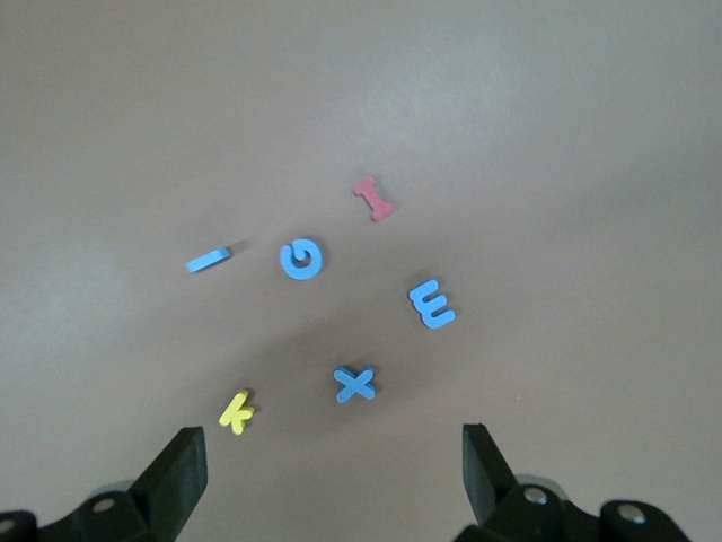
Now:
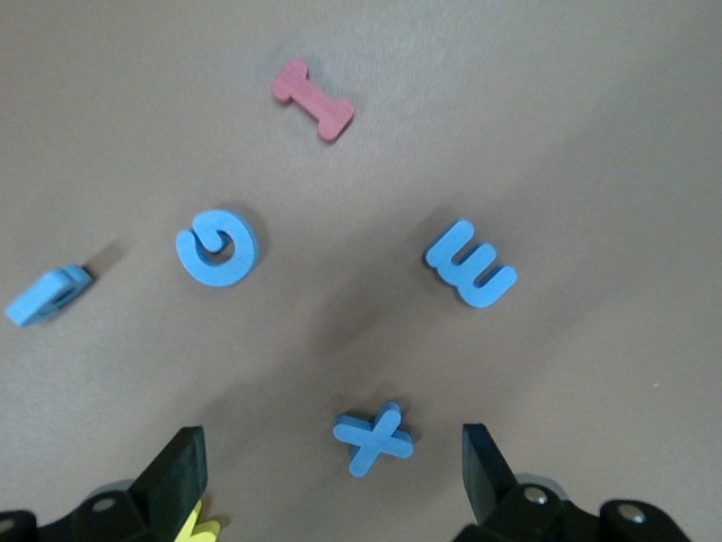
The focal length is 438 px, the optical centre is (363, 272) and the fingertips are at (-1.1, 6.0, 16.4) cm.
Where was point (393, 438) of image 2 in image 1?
[365, 386]
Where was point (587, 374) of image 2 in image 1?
[481, 379]
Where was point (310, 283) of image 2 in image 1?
[344, 291]
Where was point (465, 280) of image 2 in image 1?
[427, 311]
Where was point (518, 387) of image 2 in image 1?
[442, 377]
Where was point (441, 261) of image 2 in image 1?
[417, 298]
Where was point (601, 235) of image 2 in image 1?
[506, 307]
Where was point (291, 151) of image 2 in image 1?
[354, 220]
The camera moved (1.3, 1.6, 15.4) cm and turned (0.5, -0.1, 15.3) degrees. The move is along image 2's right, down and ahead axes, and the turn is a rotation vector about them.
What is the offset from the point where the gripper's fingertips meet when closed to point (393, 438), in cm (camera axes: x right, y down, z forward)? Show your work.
Match in image 1: (365, 386)
Lens distortion: small
With the camera's turn undone = (365, 386) rotated by (-0.5, 0.1, -15.3) degrees = (396, 385)
Shift in y = 385 - 438 = -53 px
Pixels from centre = 385 - 272 = 113 px
Depth = (focal length × move down - pixels from centre × move ahead) / shift = (438 × 1.6 - 113 × 15.4) / (-53) = (700.8 - 1740.2) / (-53) = -1039.4 / (-53) = 19.6 cm
Right of the camera = (x - centre x) × depth / focal length = (393 - 363) × 19.6 / 438 = 1.3 cm
Down from the camera = (y - centre y) × depth / focal length = (438 - 272) × 19.6 / 438 = 7.4 cm
From the fingertips = (right, down, depth) - fingertips = (1.3, 7.4, 19.6) - (-1.1, 6.0, 16.4) = (2.4, 1.4, 3.2) cm
Would the fingertips close on that exact spot? no
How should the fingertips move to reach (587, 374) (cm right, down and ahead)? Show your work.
Match in image 1: (481, 379)
Lens distortion: small
With the camera's turn undone = (481, 379) rotated by (-0.5, 0.1, -15.3) degrees = (507, 348)
Shift in x = 507 - 587 = -80 px
Pixels from centre = 507 - 363 = 144 px
Depth = (focal length × move right - pixels from centre × move ahead) / shift = (438 × 1.3 - 144 × 15.4) / (-80) = (569.4 - 2217.6) / (-80) = -1648.2 / (-80) = 20.6 cm
Right of the camera = (x - centre x) × depth / focal length = (587 - 363) × 20.6 / 438 = 10.5 cm
Down from the camera = (y - centre y) × depth / focal length = (374 - 272) × 20.6 / 438 = 4.8 cm
From the fingertips = (right, down, depth) - fingertips = (10.5, 4.8, 20.6) - (-1.1, 6.0, 16.4) = (11.6, -1.2, 4.2) cm
Would the fingertips close on that exact spot? no
